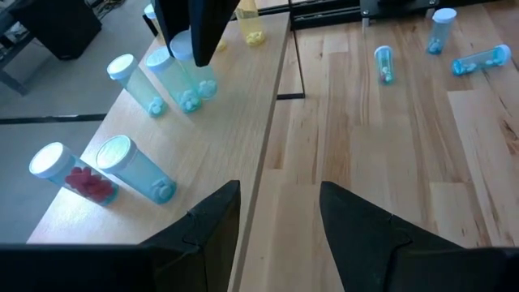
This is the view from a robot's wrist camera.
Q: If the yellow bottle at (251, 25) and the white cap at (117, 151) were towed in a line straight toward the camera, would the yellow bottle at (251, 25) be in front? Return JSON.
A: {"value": "no"}
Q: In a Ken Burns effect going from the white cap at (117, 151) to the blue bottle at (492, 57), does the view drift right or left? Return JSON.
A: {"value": "right"}
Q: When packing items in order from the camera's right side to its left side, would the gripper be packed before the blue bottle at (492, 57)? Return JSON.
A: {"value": "no"}
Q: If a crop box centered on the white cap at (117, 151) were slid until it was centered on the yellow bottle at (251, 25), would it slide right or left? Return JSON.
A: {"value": "right"}
